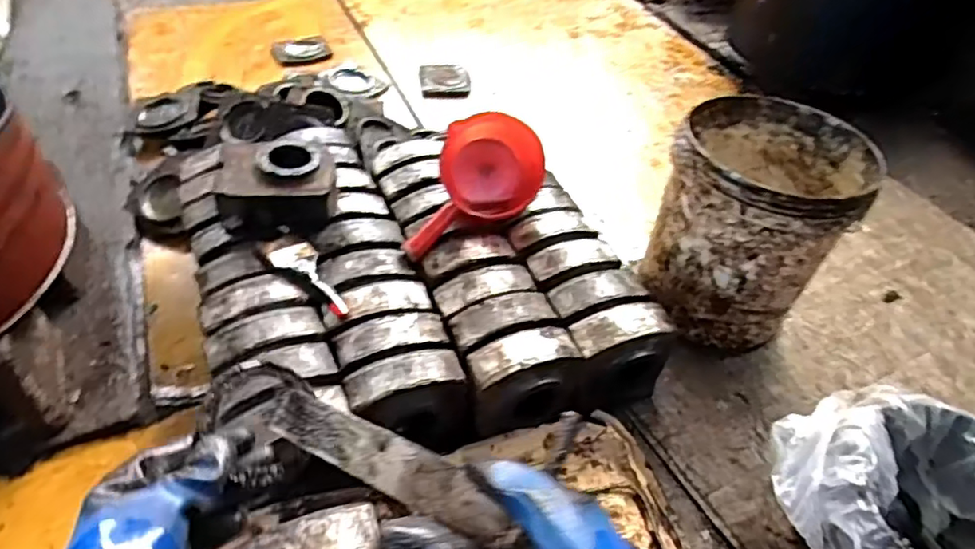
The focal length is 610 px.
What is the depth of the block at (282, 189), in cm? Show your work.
Edges: (213, 188), (337, 188)
Physical size ≈ 20.0 cm
Size in pixels = 337 − 213 = 124 px
Distance from the camera = focal length × physical size ÷ size in pixels = 610 × 20.0 ÷ 124 = 98.4 cm
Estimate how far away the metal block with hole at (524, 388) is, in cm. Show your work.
Edges: (475, 388), (582, 361)
Physical size ≈ 16.1 cm
Size in pixels = √((582 − 475)² + (388 − 361)²) = 110 px
Distance from the camera = focal length × physical size ÷ size in pixels = 610 × 16.1 ÷ 110 = 89.3 cm
